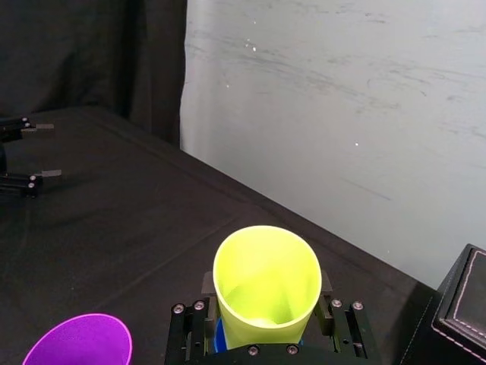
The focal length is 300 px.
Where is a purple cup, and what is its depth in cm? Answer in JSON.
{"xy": [95, 338], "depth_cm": 22.3}
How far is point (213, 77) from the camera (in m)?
0.860
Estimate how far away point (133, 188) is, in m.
0.492
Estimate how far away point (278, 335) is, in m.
0.142
